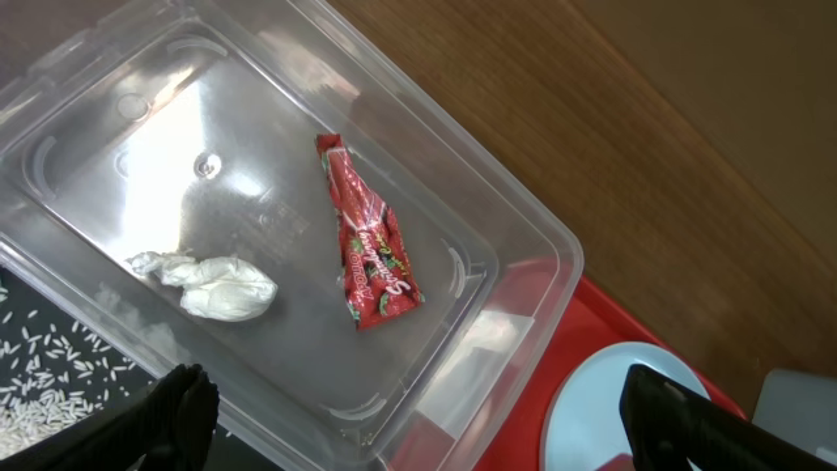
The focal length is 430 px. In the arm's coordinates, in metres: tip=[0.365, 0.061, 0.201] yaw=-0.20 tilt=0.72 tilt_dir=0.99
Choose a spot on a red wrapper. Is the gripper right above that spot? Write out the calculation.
Red wrapper: pixel (379, 281)
Going straight down, the gripper lands at: (321, 345)
Error right in the image ≈ 0.036 m
Error up in the image ≈ 0.043 m
Image right, in the arm's axes = (cos(yaw), sin(yaw)) = (cos(-0.20), sin(-0.20)) = (0.980, -0.199)
Image up, in the arm's axes = (-sin(yaw), cos(yaw)) = (0.199, 0.980)
Move = error right × image right + error up × image up = 0.036 × (0.980, -0.199) + 0.043 × (0.199, 0.980) = (0.044, 0.035) m
Goal = tip + move = (0.365, 0.061) + (0.044, 0.035) = (0.409, 0.096) m
Distance to move = √(0.044² + 0.035²) = 0.056 m
Lined up (within 0.02 m)? 0.056 ≥ 0.02, so no
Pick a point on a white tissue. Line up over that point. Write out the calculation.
White tissue: pixel (228, 288)
Going straight down, the gripper lands at: (321, 345)
Error right in the image ≈ -0.059 m
Error up in the image ≈ 0.034 m
Image right, in the arm's axes = (cos(yaw), sin(yaw)) = (cos(-0.20), sin(-0.20)) = (0.980, -0.199)
Image up, in the arm's axes = (-sin(yaw), cos(yaw)) = (0.199, 0.980)
Move = error right × image right + error up × image up = -0.059 × (0.980, -0.199) + 0.034 × (0.199, 0.980) = (-0.051, 0.045) m
Goal = tip + move = (0.365, 0.061) + (-0.051, 0.045) = (0.314, 0.106) m
Distance to move = √((-0.051)² + 0.045²) = 0.068 m
Lined up before the move (within 0.02 m)? 0.068 ≥ 0.02, so no
